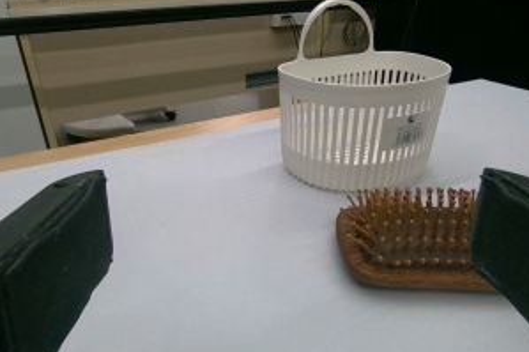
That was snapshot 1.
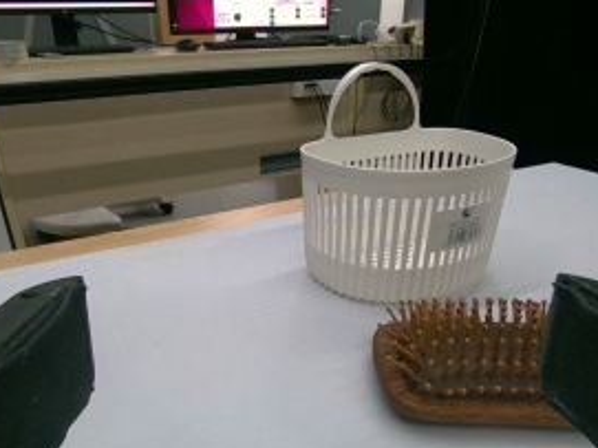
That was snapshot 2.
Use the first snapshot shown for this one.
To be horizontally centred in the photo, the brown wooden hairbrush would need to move left.
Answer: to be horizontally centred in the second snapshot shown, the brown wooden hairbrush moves left.
